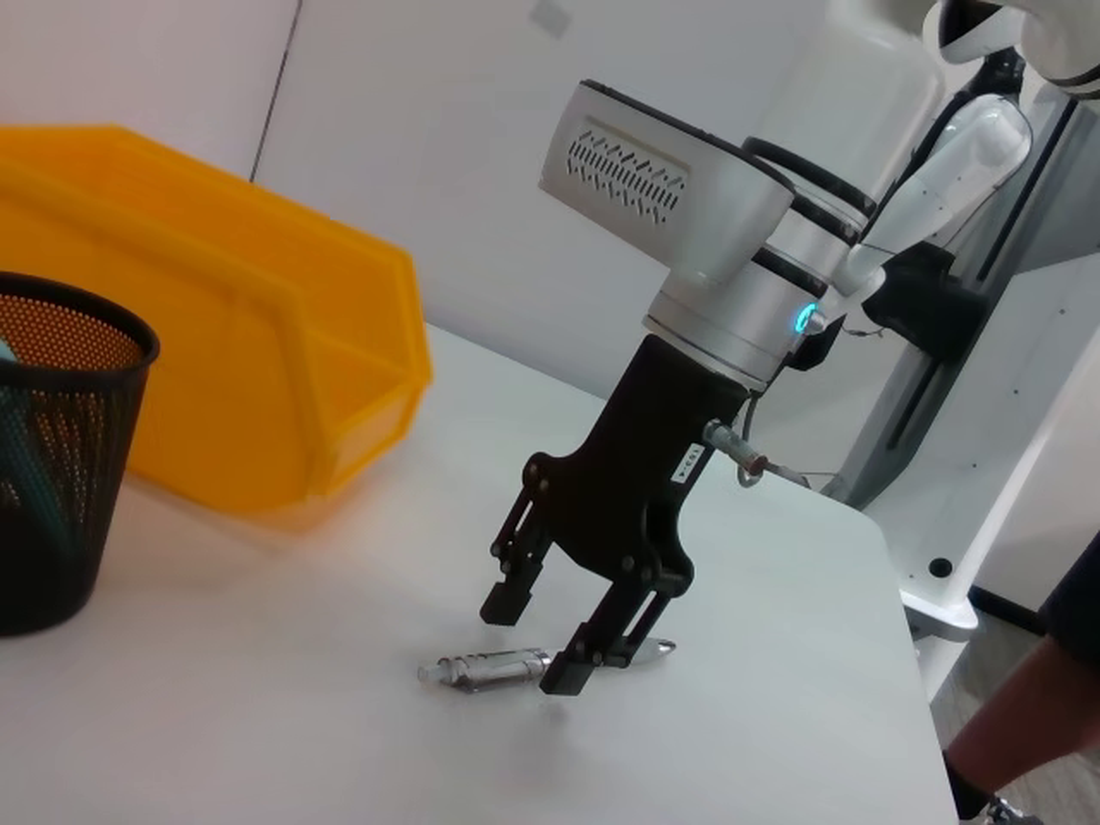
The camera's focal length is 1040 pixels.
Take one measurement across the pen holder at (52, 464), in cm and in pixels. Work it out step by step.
Physical size ≈ 12.0 cm
Edges: (79, 289), (79, 609)
Apparent size = 609 - 289 = 320 px
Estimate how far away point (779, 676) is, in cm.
55.4
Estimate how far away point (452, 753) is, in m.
0.40
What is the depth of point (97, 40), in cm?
63.1
